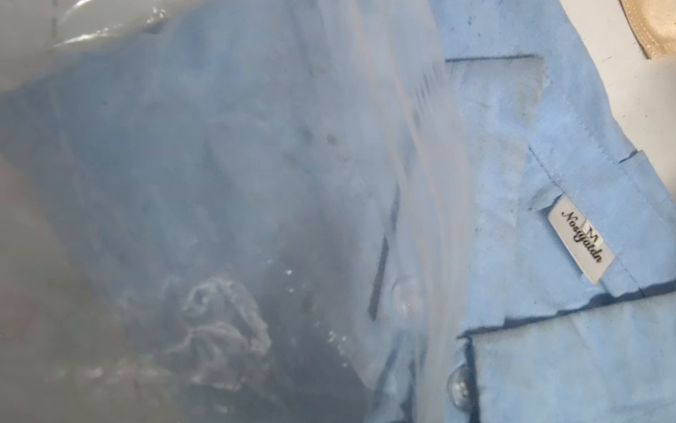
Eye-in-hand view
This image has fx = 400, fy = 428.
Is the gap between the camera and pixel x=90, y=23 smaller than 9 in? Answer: yes
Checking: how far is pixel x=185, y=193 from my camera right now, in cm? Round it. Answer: 12 cm, roughly.
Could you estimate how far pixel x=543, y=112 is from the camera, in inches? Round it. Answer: Estimated at 6 in.
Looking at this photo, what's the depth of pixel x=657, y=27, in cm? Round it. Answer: Looks like 20 cm.
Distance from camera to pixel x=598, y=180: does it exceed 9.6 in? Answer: no
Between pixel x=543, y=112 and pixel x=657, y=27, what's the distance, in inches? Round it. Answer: approx 5 in
